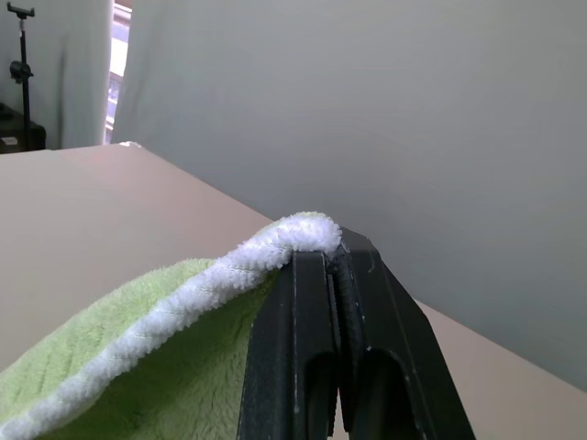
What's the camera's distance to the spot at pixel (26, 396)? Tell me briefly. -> Seen from the camera, the spot at pixel (26, 396) lies at a depth of 90 mm.
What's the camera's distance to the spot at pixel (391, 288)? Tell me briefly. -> Seen from the camera, the spot at pixel (391, 288) lies at a depth of 72 mm.
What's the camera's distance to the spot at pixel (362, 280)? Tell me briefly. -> Seen from the camera, the spot at pixel (362, 280) lies at a depth of 73 mm.
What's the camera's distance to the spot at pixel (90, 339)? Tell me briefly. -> Seen from the camera, the spot at pixel (90, 339) lies at a depth of 95 mm.
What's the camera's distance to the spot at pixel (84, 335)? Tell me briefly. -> Seen from the camera, the spot at pixel (84, 335) lies at a depth of 97 mm.
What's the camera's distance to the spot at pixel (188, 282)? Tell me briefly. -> Seen from the camera, the spot at pixel (188, 282) lies at a depth of 82 mm.
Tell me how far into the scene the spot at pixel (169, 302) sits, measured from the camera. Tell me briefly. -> The spot at pixel (169, 302) sits 81 mm from the camera.
